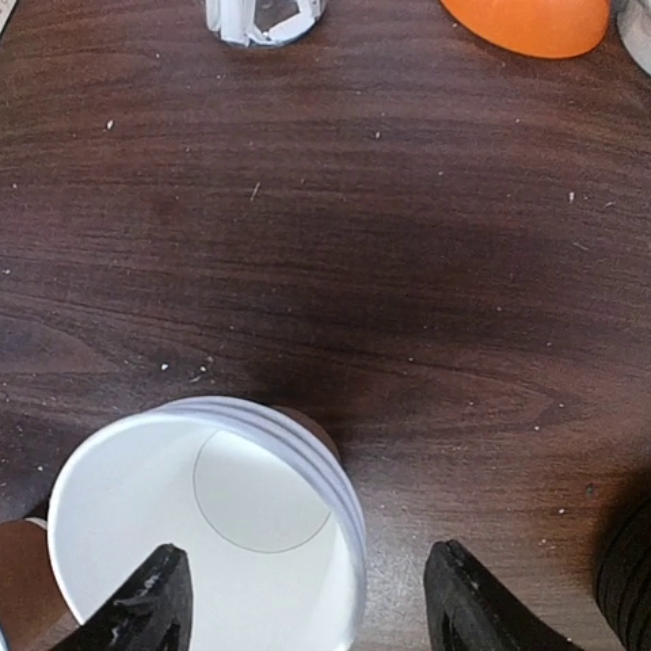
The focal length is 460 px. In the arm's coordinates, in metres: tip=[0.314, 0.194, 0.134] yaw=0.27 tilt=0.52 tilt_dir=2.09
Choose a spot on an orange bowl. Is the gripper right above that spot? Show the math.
Orange bowl: pixel (536, 27)
Spot straight below the gripper: (344, 461)
Error right in the image ≈ 0.118 m
Error up in the image ≈ 0.221 m
Image right, in the arm's axes = (cos(yaw), sin(yaw)) = (cos(0.27), sin(0.27)) = (0.964, 0.267)
Image up, in the arm's axes = (-sin(yaw), cos(yaw)) = (-0.267, 0.964)
Move = error right · image right + error up · image up = 0.118 · (0.964, 0.267) + 0.221 · (-0.267, 0.964) = (0.055, 0.245) m
Goal = tip + move = (0.314, 0.194) + (0.055, 0.245) = (0.369, 0.439) m
Distance to move = √(0.055² + 0.245²) = 0.251 m
Lined up (within 0.02 m)? 0.251 ≥ 0.02, so no
